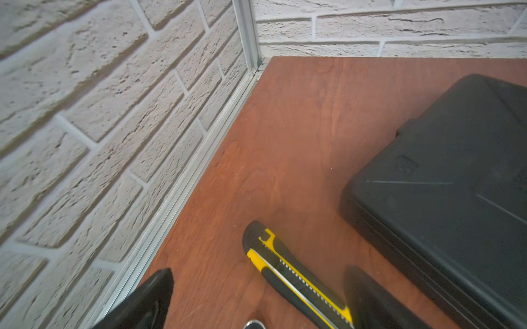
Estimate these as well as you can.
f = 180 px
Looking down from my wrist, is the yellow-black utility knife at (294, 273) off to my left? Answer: No.
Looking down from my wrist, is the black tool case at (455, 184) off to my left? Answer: No.
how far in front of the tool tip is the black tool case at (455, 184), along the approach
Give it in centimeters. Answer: 7.7 cm.
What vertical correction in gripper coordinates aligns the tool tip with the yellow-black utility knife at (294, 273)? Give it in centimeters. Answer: Down: 9.1 cm.
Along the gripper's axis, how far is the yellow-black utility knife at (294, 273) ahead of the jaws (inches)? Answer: 2.5 in.
